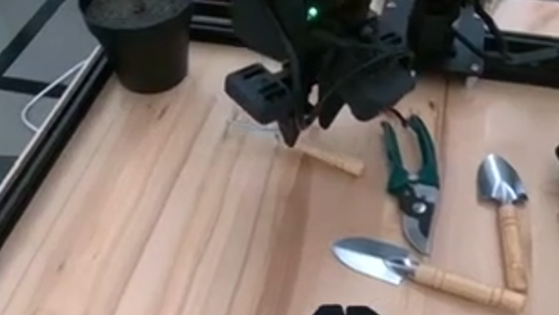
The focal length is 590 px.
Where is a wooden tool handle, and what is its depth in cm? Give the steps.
Pixel: (441, 281)
Endpoints: (415, 272), (523, 305)
Size in pixels = √((523 - 415)² + (305 - 272)²) = 113 px
True size ≈ 9.3 cm
Distance from the camera = focal length × true size / size in pixels = 590 × 9.3 / 113 = 48.6 cm
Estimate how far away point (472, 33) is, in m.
0.70
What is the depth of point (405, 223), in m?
0.56
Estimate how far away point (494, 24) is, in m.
0.69
